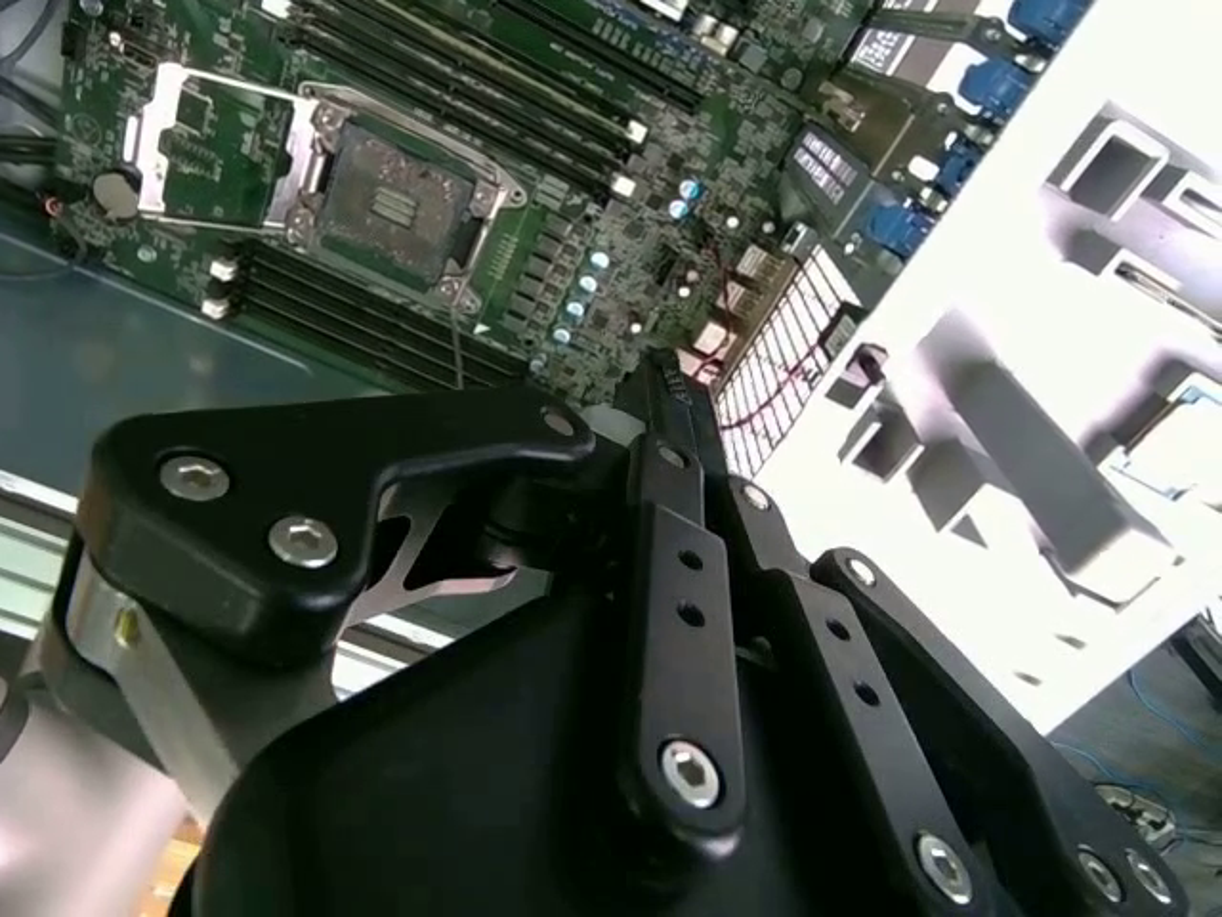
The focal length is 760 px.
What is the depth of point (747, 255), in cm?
32.6
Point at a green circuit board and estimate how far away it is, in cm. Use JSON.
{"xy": [625, 134], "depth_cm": 30.6}
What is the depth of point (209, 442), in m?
0.080
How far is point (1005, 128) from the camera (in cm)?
17.4
